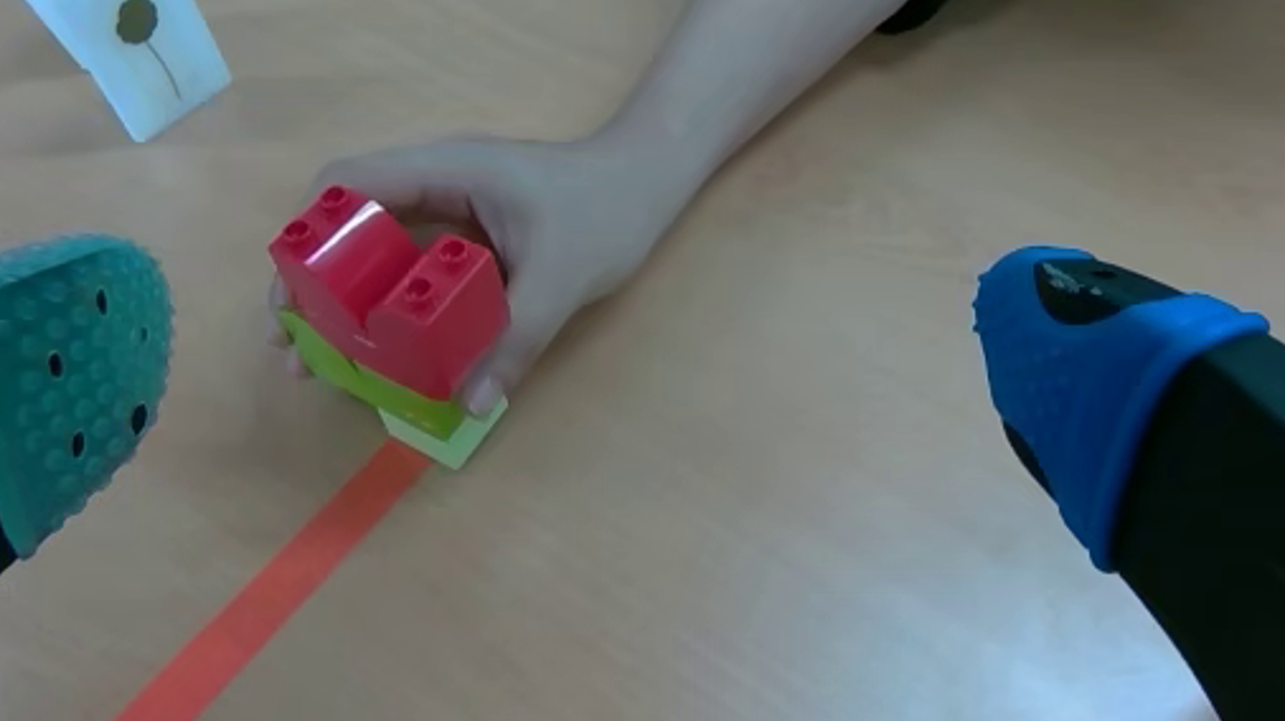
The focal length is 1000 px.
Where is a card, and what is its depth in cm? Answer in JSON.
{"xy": [125, 16], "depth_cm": 44.3}
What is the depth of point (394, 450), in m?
0.371
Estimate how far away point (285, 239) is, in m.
0.310
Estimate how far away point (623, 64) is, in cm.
52.2
